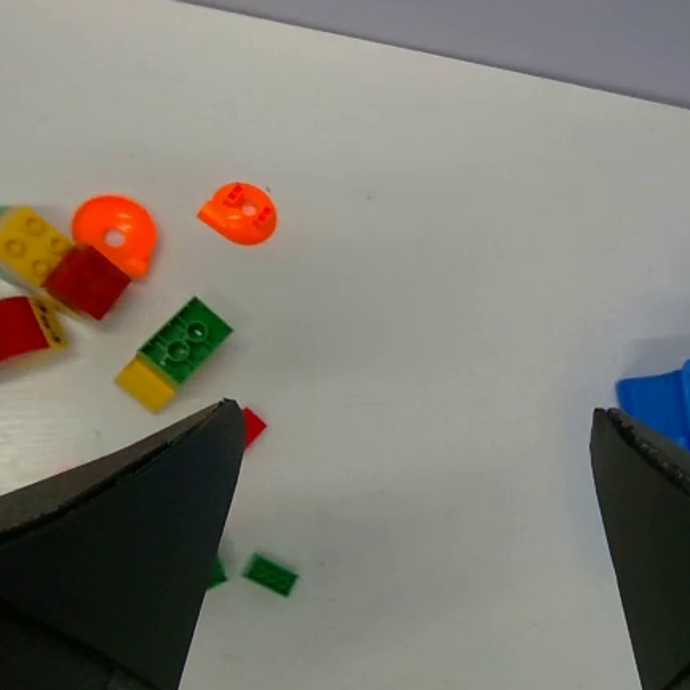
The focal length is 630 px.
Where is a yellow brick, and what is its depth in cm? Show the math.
Location: (139, 379)
Opposite edges: (125, 368), (167, 403)
Apparent size = √((167 - 125)² + (403 - 368)²) = 55 px
True size ≈ 3.2 cm
Depth = focal length · true size / apparent size = 630 · 3.2 / 55 = 36.7 cm
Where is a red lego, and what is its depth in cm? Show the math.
Location: (85, 281)
Opposite edges: (69, 306), (105, 258)
Apparent size = √((105 - 69)² + (306 - 258)²) = 60 px
True size ≈ 3.4 cm
Depth = focal length · true size / apparent size = 630 · 3.4 / 60 = 35.7 cm
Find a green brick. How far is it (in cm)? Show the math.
Location: (181, 345)
Opposite edges: (157, 369), (213, 313)
Apparent size = √((213 - 157)² + (369 - 313)²) = 79 px
True size ≈ 4.7 cm
Depth = focal length · true size / apparent size = 630 · 4.7 / 79 = 37.5 cm
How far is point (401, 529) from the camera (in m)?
0.455
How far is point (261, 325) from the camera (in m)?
0.437
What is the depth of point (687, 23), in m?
0.594
